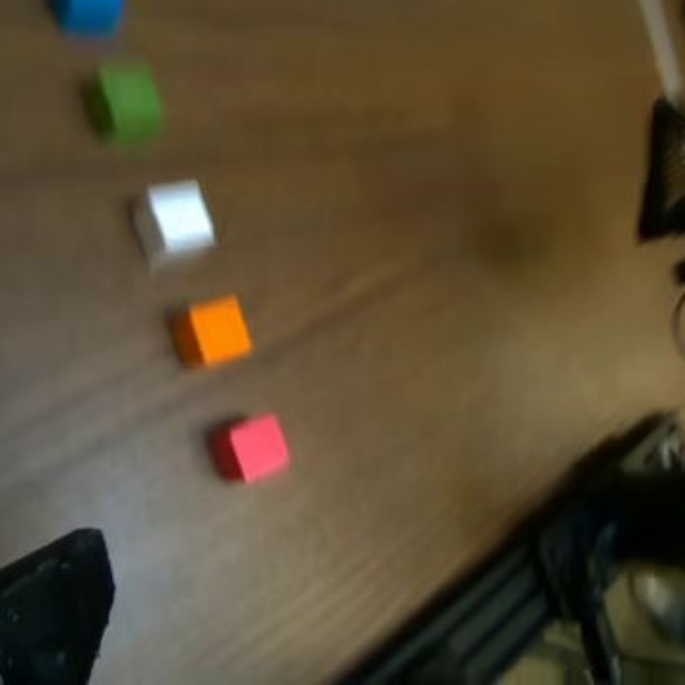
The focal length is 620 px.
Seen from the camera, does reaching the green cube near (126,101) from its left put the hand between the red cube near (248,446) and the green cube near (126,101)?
no
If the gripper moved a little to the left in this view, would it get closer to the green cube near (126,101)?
yes
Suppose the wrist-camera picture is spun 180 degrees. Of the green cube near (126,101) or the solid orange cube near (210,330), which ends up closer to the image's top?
the solid orange cube
